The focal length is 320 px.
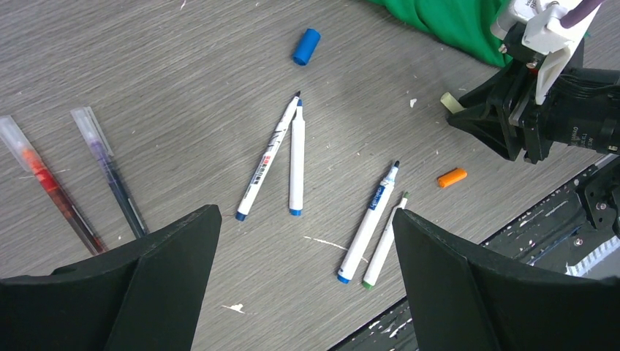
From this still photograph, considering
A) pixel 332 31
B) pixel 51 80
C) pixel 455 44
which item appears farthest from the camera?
pixel 455 44

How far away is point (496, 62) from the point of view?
347 mm

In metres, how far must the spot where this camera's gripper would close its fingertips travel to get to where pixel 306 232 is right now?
0.177

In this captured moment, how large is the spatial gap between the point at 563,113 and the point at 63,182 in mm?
396

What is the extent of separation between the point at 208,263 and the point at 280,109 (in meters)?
0.199

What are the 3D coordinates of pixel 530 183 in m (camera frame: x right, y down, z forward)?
(0.275, 0.007, 0.390)

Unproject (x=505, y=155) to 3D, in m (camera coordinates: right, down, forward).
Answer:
(0.191, -0.022, 0.306)

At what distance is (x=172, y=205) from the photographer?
287mm

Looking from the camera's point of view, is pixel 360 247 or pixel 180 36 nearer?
pixel 180 36

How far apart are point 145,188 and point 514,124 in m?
0.305

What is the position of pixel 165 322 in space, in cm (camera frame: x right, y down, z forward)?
(-4.4, 4.4, 9.5)

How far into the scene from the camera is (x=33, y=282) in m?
0.053

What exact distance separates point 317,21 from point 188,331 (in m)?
0.285

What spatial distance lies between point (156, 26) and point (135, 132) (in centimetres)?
9.3

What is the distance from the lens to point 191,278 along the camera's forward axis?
115 mm

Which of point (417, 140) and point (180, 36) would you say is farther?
point (417, 140)

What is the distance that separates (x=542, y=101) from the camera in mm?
218

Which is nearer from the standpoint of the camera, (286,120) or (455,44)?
(286,120)

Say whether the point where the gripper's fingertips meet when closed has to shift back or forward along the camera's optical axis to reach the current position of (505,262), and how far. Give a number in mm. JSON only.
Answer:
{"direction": "back", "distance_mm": 67}

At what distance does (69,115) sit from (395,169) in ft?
0.989

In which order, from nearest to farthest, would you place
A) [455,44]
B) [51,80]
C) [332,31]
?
[51,80] < [332,31] < [455,44]

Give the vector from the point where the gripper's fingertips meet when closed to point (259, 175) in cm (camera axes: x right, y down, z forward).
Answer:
(-4.4, -2.0, 14.5)

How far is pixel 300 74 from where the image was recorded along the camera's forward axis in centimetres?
30.4

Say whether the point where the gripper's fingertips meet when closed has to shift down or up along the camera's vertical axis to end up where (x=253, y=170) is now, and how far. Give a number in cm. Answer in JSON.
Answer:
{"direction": "up", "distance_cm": 2.5}

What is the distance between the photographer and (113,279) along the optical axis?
0.070 m

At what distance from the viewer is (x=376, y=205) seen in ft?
1.068

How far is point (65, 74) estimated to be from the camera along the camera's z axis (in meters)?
0.256
